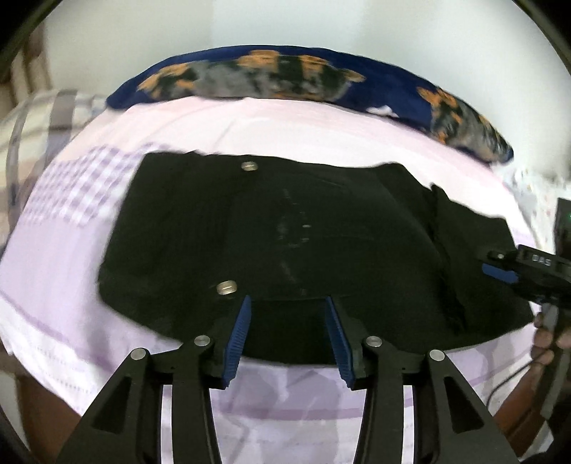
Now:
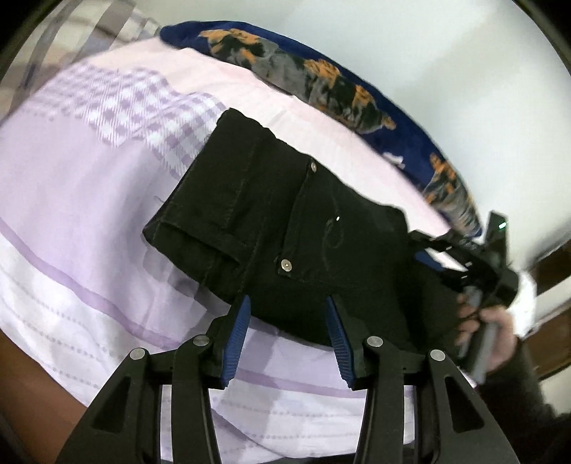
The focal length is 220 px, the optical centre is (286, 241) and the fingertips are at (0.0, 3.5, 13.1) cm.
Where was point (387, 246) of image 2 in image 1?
[377, 216]
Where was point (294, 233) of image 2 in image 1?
[237, 248]
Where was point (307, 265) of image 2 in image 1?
[258, 280]
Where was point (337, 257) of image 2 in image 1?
[304, 255]
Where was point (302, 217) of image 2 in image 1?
[243, 228]
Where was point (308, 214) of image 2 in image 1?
[252, 221]
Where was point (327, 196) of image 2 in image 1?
[275, 190]
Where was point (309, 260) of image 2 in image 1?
[261, 272]
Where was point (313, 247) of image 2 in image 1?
[265, 255]
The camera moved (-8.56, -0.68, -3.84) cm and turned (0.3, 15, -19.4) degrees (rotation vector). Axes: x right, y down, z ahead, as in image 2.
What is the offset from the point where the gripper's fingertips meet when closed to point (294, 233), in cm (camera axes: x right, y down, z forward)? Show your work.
Match in image 1: (237, 248)
Lens distortion: small
With the camera's turn undone = (237, 248) rotated by (-0.3, -15, 19.4) degrees = (173, 221)
Shift in x = 173 − 294 = -121 px
Pixels from centre = 173 − 286 = -113 px
Depth = (focal length × move right − pixels from centre × move ahead) / shift = (220 × (-8.56) − (-113) × (-3.84)) / (-121) = (-1883.2 − 433.92) / (-121) = -2317.12 / (-121) = 19.1 cm
Right of the camera = (x − centre x) × depth / focal length = (294 − 286) × 19.1 / 220 = 0.7 cm
Down from the camera = (y − centre y) × depth / focal length = (233 − 241) × 19.1 / 220 = -0.7 cm
Offset = (right, down, depth) − fingertips = (0.7, -0.7, 19.1) − (0.0, 3.5, 13.1) = (0.7, -4.2, 6.0) cm
Would the fingertips close on that exact spot? no
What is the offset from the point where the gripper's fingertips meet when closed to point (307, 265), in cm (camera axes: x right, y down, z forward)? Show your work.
Match in image 1: (258, 280)
Lens distortion: small
With the camera's turn undone = (258, 280) rotated by (-0.3, -15, 19.4) degrees = (184, 262)
Shift in x = 184 − 307 = -123 px
Pixels from centre = 184 − 286 = -102 px
Depth = (focal length × move right − pixels from centre × move ahead) / shift = (220 × (-8.56) − (-102) × (-3.84)) / (-123) = (-1883.2 − 391.68) / (-123) = -2274.88 / (-123) = 18.5 cm
Right of the camera = (x − centre x) × depth / focal length = (307 − 286) × 18.5 / 220 = 1.8 cm
Down from the camera = (y − centre y) × depth / focal length = (265 − 241) × 18.5 / 220 = 2.0 cm
Offset = (right, down, depth) − fingertips = (1.8, 2.0, 18.5) − (0.0, 3.5, 13.1) = (1.8, -1.5, 5.4) cm
Would the fingertips close on that exact spot? no
